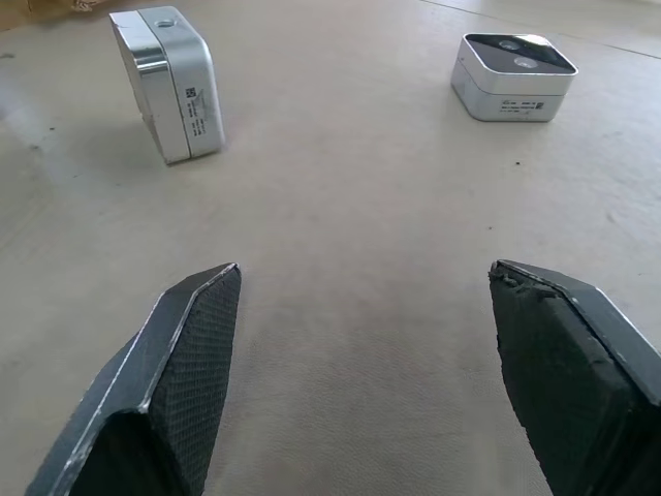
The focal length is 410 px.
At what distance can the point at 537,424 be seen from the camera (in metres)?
0.074

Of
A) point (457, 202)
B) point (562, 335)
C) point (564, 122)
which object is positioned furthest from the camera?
point (564, 122)

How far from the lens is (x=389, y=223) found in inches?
5.18

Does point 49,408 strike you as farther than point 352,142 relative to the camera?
No

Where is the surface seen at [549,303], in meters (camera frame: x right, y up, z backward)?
(0.041, -0.010, -0.073)

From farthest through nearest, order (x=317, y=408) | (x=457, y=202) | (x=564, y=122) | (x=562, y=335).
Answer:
(x=564, y=122), (x=457, y=202), (x=317, y=408), (x=562, y=335)

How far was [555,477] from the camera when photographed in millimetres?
68

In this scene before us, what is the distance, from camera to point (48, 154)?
0.497 ft

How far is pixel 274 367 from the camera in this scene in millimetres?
96

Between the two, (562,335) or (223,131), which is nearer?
(562,335)

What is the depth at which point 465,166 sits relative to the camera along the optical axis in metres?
0.158

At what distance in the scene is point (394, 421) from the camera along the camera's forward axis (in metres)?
0.090

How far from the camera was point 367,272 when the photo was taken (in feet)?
0.385

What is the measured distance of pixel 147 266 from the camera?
0.379 ft

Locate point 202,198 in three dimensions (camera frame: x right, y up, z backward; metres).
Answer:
(-0.041, 0.016, -0.136)

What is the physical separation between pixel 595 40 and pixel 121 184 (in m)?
0.285

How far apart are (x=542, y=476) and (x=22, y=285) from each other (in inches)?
5.29

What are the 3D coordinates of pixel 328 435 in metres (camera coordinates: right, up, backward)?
(0.001, -0.041, -0.087)

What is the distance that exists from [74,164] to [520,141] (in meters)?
0.176

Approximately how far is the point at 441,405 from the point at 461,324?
0.023 m

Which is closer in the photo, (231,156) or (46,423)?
(46,423)

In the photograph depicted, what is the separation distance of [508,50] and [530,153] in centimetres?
5.3
